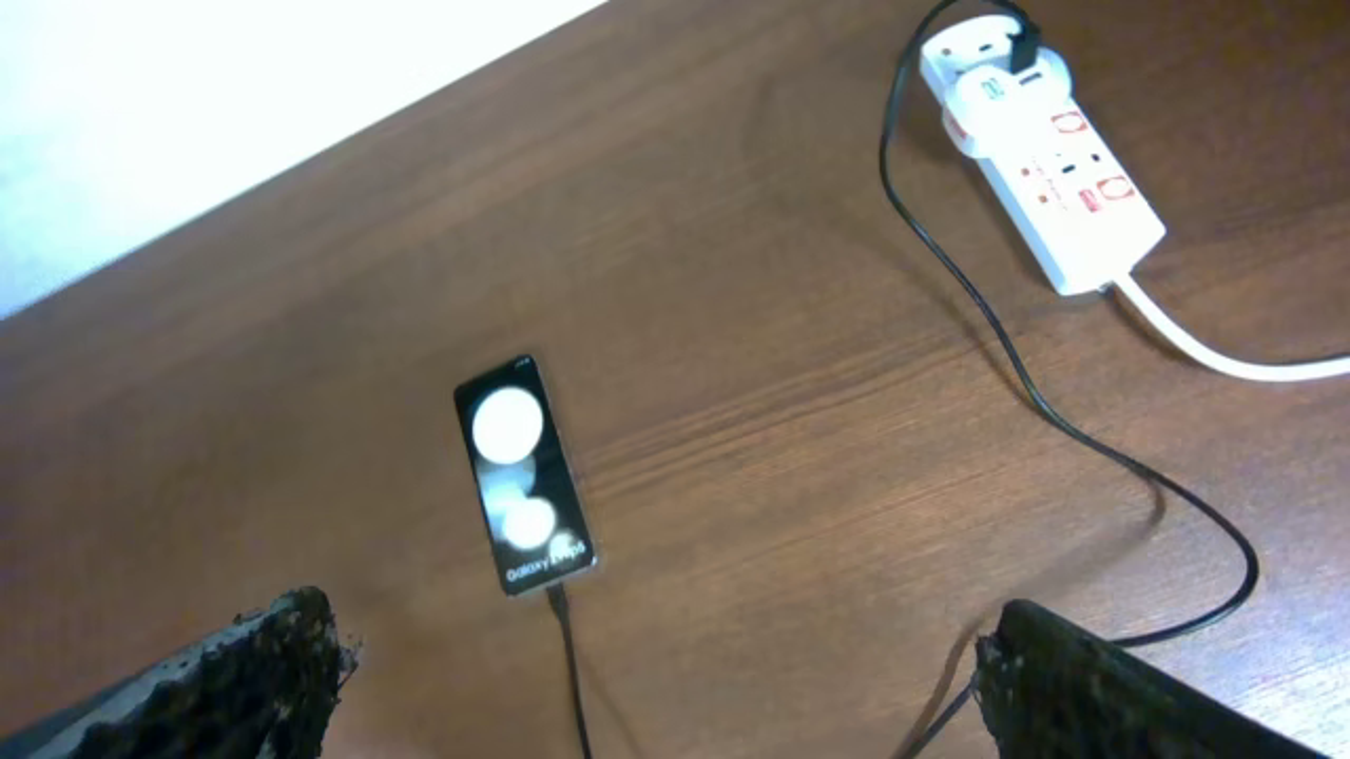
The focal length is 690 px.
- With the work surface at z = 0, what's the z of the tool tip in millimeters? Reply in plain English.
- To bring its tips level with the work surface, the hand must descend 352 mm.
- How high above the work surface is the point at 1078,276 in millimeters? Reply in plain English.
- Measured up from the work surface, the point at 1078,276 is at 20 mm.
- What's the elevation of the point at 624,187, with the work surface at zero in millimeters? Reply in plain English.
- Relative to the work surface, the height of the point at 624,187 is 0 mm.
